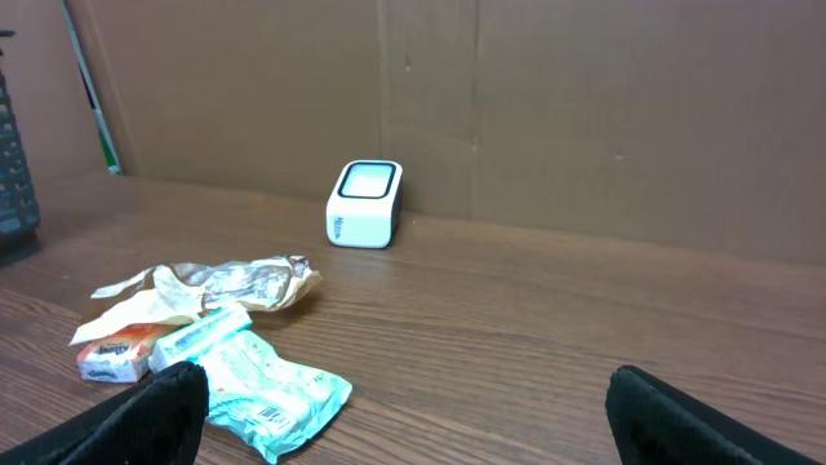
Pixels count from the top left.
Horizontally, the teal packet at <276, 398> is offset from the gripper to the left.
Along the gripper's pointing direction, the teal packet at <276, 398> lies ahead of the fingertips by 0.148 m.
